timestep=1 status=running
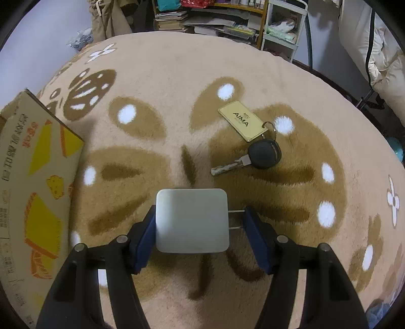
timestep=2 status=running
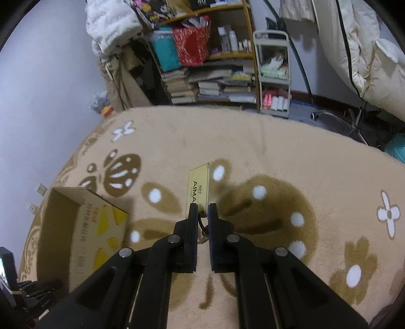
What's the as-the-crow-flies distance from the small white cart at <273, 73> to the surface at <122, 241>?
about 965 mm
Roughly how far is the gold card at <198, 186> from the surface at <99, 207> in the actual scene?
about 162 mm
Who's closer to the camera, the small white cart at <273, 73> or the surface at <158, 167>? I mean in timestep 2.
the surface at <158, 167>
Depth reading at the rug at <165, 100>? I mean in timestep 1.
about 166 mm
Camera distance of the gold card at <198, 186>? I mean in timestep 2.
about 149 mm
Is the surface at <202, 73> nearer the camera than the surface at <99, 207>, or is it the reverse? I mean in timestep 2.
the surface at <99, 207>
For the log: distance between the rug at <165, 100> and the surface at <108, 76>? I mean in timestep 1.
about 134 mm
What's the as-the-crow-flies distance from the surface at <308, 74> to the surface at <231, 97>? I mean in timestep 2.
about 627 mm
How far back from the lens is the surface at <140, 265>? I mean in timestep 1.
about 64 mm
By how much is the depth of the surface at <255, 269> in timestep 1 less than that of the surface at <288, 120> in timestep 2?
208 mm
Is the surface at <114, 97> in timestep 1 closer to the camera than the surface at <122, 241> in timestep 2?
yes
